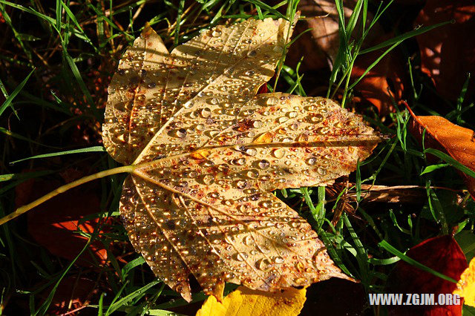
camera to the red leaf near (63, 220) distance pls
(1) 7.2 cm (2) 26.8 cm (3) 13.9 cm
(2)
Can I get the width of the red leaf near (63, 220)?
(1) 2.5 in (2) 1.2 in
(2)
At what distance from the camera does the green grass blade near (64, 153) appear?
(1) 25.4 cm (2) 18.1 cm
(1)
